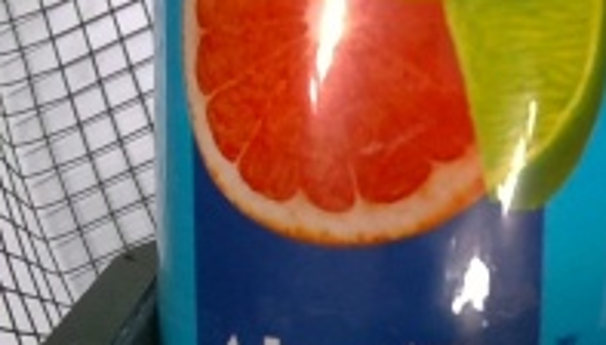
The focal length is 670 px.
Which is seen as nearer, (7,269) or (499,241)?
(499,241)

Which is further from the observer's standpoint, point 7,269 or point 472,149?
point 7,269

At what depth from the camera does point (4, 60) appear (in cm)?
27.0

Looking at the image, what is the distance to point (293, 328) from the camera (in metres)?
0.06

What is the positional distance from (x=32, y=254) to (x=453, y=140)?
0.717 feet

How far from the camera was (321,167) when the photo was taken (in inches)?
2.31

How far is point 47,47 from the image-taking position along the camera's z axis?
0.886 feet

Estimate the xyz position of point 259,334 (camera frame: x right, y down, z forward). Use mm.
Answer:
(-4, 15, 61)

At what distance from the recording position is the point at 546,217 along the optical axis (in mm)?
58

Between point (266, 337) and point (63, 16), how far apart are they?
9.59 inches

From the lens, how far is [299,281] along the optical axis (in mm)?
59

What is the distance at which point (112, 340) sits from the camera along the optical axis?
0.07m

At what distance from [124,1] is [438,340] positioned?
0.24m

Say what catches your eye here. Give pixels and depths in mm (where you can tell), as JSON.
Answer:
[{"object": "basket mesh", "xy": [19, 106]}, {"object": "tube", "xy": [404, 183], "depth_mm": 57}]

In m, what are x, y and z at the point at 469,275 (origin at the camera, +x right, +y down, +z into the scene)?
(0.014, 0.009, 0.057)

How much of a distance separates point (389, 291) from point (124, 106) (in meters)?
0.22

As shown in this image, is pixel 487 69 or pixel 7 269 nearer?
pixel 487 69

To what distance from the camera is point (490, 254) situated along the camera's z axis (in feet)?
0.19
